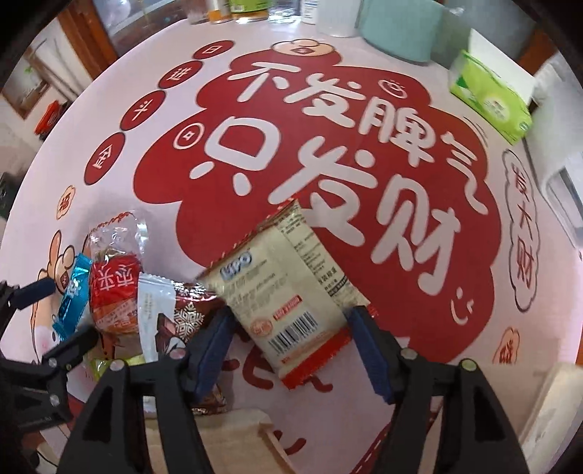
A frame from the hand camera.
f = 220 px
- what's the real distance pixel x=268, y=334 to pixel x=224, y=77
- roughly 9.5 inches
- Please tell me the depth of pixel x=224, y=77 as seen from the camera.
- roughly 6.8 inches
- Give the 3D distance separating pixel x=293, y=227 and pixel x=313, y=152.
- roughly 2.8 inches
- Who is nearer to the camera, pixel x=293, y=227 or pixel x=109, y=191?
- pixel x=293, y=227
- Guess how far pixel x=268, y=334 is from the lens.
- roughly 4.2 inches
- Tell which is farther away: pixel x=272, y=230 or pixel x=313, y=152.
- pixel x=313, y=152
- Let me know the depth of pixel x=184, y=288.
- roughly 4.3 inches
